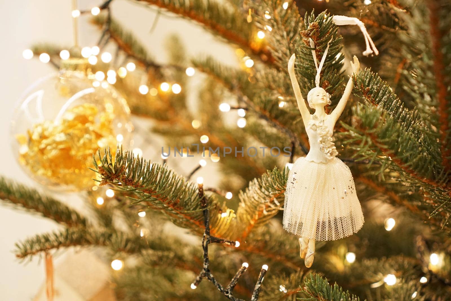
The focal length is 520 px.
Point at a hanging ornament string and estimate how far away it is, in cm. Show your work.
Position in the image: (316, 61)
Opposite edges: (312, 39), (318, 86)
Apparent size = sqrt((318 - 312)**2 + (86 - 39)**2) = 47 px
True size ~ 2.7 cm
Distance = focal length * true size / apparent size = 520 * 2.7 / 47 = 29.9 cm
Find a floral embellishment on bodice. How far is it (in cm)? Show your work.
Position in the image: (323, 136)
Opposite edges: (312, 115), (333, 157)
Apparent size = sqrt((333 - 312)**2 + (157 - 115)**2) = 47 px
True size ~ 2.7 cm
Distance = focal length * true size / apparent size = 520 * 2.7 / 47 = 29.9 cm
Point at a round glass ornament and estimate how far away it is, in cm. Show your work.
Position in the image: (67, 126)
Opposite edges: (36, 180), (94, 75)
Apparent size = sqrt((94 - 36)**2 + (180 - 75)**2) = 120 px
True size ~ 9.5 cm
Distance = focal length * true size / apparent size = 520 * 9.5 / 120 = 41.2 cm
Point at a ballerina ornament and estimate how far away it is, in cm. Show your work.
Position in the image: (321, 174)
Opposite edges: (310, 266), (312, 42)
Apparent size = sqrt((312 - 310)**2 + (266 - 42)**2) = 224 px
True size ~ 13.0 cm
Distance = focal length * true size / apparent size = 520 * 13.0 / 224 = 30.2 cm
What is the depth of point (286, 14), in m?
0.34
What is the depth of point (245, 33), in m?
0.43
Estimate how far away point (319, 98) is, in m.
0.30
